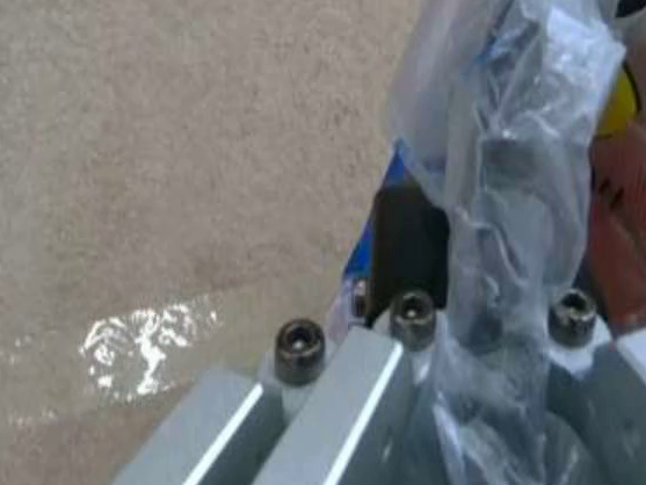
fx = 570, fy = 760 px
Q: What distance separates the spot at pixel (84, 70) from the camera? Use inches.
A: around 17.1 inches
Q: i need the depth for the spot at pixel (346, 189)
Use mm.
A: around 434 millimetres
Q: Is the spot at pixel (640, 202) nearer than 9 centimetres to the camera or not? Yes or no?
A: no
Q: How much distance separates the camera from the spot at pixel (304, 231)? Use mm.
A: around 424 millimetres
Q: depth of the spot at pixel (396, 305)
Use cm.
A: around 10.0 centimetres
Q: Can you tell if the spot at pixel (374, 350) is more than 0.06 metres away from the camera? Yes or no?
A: yes
